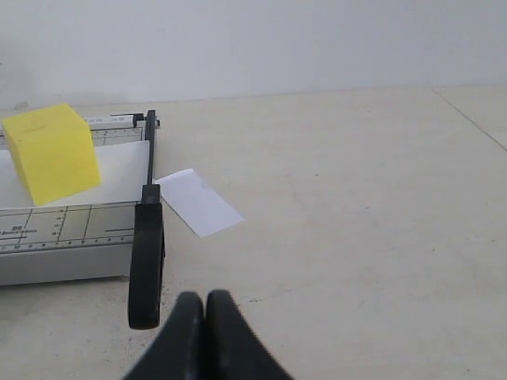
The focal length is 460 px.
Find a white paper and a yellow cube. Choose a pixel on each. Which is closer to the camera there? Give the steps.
White paper: at (188, 194), depth: about 47.4 cm
Yellow cube: at (49, 140), depth: about 38.1 cm
Comparison: 38.1 < 47.4
Closer to the camera: yellow cube
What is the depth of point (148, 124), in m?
0.517
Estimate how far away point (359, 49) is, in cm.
63.4
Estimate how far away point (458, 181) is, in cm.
47.4
